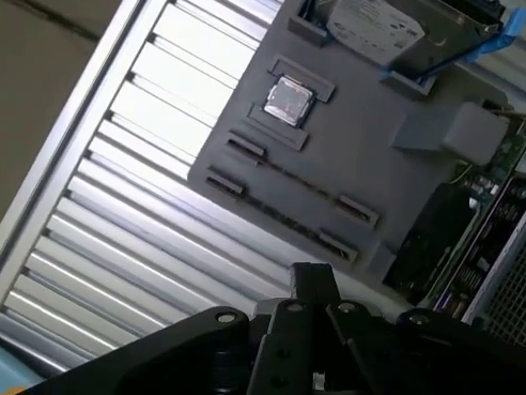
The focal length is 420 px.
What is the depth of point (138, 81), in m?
0.38
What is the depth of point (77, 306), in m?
0.38
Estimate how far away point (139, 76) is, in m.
0.38
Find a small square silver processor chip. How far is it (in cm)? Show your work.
Location: (289, 99)
Endpoints: (271, 91), (307, 111)
Span in pixels = √((307 - 271)² + (111 - 91)²) = 41 px
Physical span ≈ 3.5 cm
Depth = focal length · physical span / span in pixels = 420 · 3.5 / 41 = 35.9 cm
